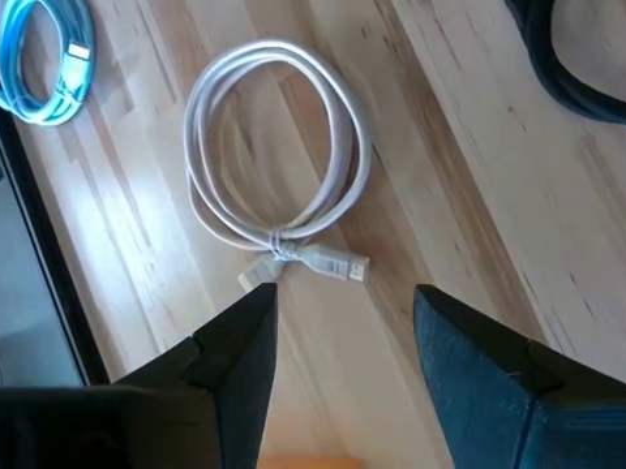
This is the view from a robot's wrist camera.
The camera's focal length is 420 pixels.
Tell me if pixel 408,99 is nearer to the camera than 10 cm. (Y/N) N
Give me the depth of pixel 402,168. Roughly is fine. 25 cm
From the camera's point of view, which is nearer: pixel 278,22 or pixel 43,68? pixel 278,22
Say the depth of pixel 511,128. Roughly is fine. 22 cm
Pixel 408,99 to pixel 278,22, how far? Roughly is fine. 11 cm
I'd like the distance from the camera to pixel 309,164. Roughly is fine. 28 cm
